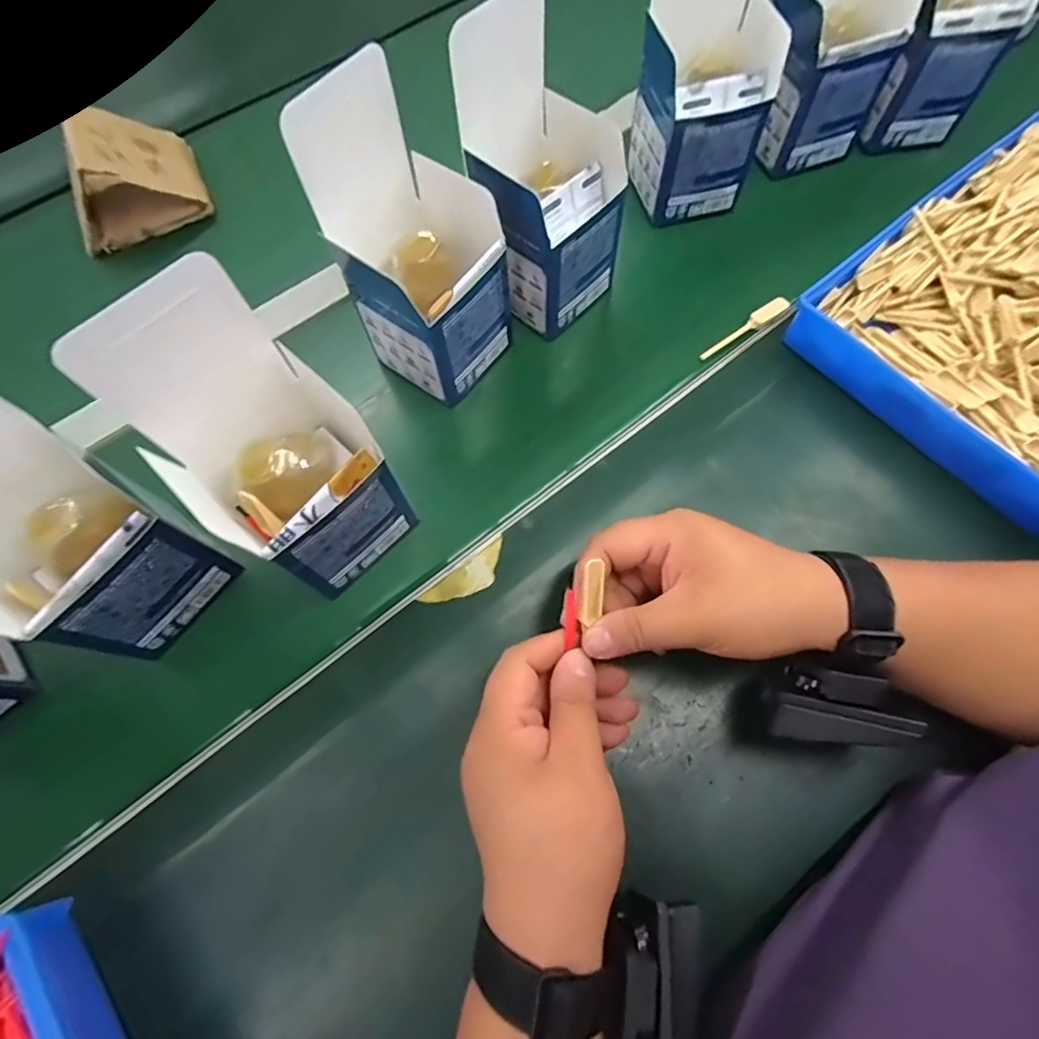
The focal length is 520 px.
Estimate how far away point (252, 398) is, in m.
0.246
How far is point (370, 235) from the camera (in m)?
0.300
